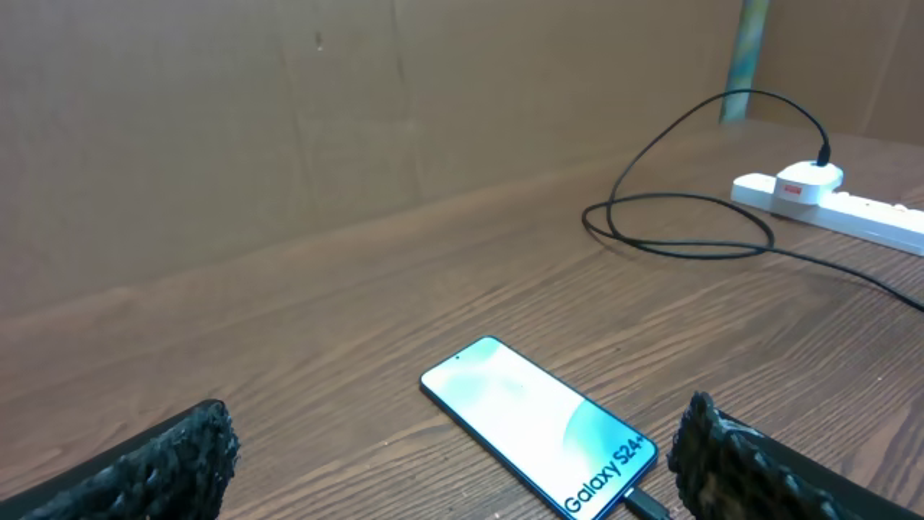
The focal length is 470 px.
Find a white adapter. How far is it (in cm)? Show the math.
Position in the image: (797, 195)
Edges: (826, 227), (841, 172)
Apparent size = sqrt((841 - 826)^2 + (227 - 172)^2) = 57 px
Actual size ≈ 6.3 cm
Distance = focal length * actual size / apparent size = 470 * 6.3 / 57 = 51.9 cm
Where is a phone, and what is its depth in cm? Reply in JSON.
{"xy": [579, 455], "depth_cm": 27.9}
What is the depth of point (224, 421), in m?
0.093
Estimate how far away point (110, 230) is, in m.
0.508
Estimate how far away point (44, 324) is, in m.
0.477
